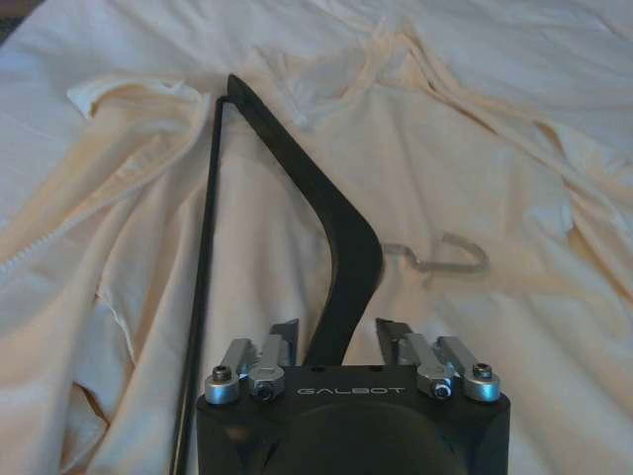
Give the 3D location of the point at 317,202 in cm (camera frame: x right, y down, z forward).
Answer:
(0.0, -3.3, 32.0)

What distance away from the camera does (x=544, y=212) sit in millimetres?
340

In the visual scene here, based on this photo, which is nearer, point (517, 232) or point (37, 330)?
point (37, 330)

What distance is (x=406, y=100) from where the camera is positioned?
445mm

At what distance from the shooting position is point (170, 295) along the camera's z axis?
236 millimetres

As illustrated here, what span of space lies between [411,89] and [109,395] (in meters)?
0.44

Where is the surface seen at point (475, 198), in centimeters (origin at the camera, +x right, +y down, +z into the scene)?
(14.3, -4.0, 35.4)

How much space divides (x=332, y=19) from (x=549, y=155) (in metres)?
0.41

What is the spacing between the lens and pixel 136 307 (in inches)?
8.88

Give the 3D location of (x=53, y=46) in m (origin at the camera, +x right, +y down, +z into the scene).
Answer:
(-0.293, -0.218, 0.429)

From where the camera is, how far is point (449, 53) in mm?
602

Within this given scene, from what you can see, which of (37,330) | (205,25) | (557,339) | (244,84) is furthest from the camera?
(205,25)

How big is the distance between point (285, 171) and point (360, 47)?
0.966 feet

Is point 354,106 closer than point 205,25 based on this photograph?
Yes

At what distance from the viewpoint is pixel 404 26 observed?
0.53 m

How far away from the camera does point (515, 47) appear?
0.65 m

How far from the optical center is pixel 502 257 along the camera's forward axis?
12.44 inches

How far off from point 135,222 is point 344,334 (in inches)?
6.18

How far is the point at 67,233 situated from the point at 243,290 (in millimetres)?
114

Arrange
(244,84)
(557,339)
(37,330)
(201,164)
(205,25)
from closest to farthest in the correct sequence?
1. (37,330)
2. (557,339)
3. (201,164)
4. (244,84)
5. (205,25)

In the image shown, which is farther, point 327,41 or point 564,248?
point 327,41

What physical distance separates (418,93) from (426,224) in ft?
0.68

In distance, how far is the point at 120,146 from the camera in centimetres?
30.0
